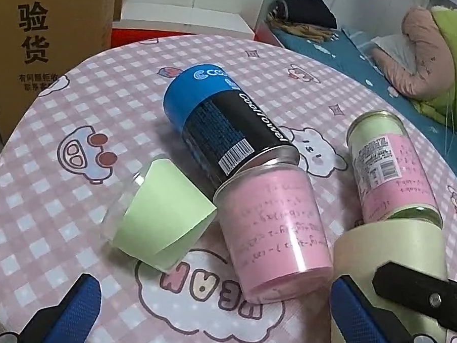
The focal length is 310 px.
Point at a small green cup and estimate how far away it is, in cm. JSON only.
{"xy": [160, 216], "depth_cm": 15.4}
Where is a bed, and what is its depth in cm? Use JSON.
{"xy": [413, 112], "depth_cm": 119.1}
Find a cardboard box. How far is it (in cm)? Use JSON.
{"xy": [44, 14], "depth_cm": 72.2}
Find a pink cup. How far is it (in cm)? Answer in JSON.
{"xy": [273, 231], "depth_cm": 16.3}
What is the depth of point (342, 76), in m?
0.47
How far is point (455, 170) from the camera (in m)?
0.96
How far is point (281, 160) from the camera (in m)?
0.19
